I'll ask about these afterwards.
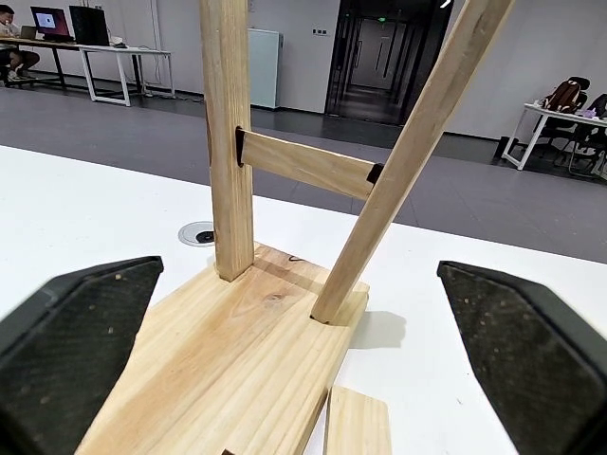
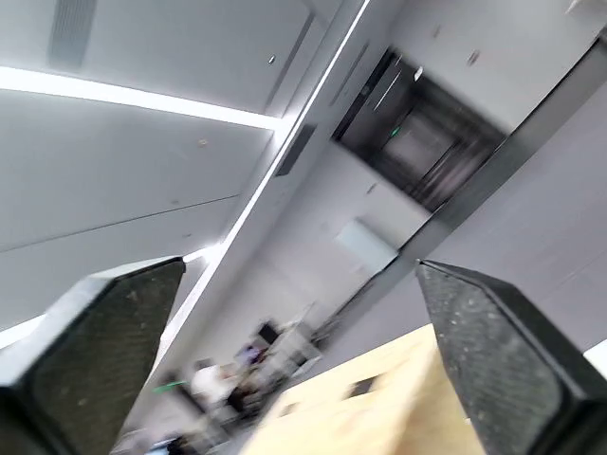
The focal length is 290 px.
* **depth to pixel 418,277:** 0.096 m
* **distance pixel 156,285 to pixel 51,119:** 2.174 m
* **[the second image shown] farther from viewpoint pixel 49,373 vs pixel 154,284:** Pixel 154,284
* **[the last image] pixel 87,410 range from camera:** 0.061 m
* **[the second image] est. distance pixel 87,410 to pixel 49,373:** 0.014 m
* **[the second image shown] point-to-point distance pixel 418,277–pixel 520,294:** 0.034 m
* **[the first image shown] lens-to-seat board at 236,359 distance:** 0.189 m
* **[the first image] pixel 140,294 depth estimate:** 0.084 m
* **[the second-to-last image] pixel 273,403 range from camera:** 0.168 m
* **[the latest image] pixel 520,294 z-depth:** 0.063 m
